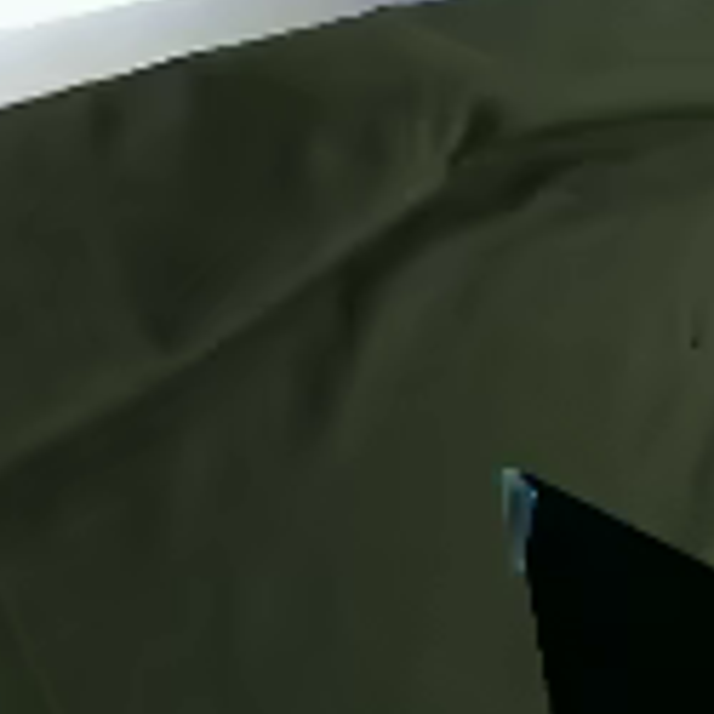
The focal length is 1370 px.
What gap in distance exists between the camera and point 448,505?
0.381m

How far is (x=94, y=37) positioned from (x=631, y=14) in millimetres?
178

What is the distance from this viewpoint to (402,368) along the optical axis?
0.367m

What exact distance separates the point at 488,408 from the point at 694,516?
9.3 cm

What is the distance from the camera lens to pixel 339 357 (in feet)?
1.165

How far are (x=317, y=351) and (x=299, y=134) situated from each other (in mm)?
55

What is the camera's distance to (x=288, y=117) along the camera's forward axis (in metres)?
0.343

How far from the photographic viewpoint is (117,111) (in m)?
0.316

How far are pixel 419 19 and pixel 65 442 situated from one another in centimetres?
14.7

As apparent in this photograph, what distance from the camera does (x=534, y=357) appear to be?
1.310ft

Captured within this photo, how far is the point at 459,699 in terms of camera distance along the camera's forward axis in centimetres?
38.9

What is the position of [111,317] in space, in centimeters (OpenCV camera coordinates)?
(-5.7, -0.9, 31.4)

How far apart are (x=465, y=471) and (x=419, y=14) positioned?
12.5cm

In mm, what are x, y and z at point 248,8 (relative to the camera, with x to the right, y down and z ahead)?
(-27, -86, 337)

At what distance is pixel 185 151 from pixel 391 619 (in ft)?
0.451

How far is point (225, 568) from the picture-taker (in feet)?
1.112

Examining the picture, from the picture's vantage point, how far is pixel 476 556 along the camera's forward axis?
38.8 cm

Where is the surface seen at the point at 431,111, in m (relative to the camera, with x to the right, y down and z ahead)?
(0.019, -0.065, 0.364)
